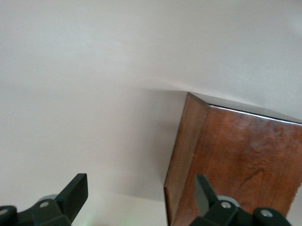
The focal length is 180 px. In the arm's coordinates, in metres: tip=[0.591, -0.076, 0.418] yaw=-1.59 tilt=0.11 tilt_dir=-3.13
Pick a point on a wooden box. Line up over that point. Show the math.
Wooden box: at (241, 165)
Spot straight below the gripper: (148, 107)
Offset right in the picture ≈ 0.203 m
Offset up in the picture ≈ -0.097 m
Picture right, in the arm's axes = (cos(yaw), sin(yaw)) = (cos(-1.59), sin(-1.59)) = (-0.019, -1.000)
Picture up, in the arm's axes = (-sin(yaw), cos(yaw)) = (1.000, -0.019)
Move = offset right * picture right + offset up * picture up = 0.203 * (-0.019, -1.000) + (-0.097) * (1.000, -0.019) = (-0.101, -0.201) m
Goal = tip + move = (0.591, -0.076) + (-0.101, -0.201) = (0.490, -0.277) m
Length of the move = sqrt((-0.101)^2 + (-0.201)^2) = 0.225 m
Lined up before the move (within 0.02 m)? 0.225 >= 0.02, so no
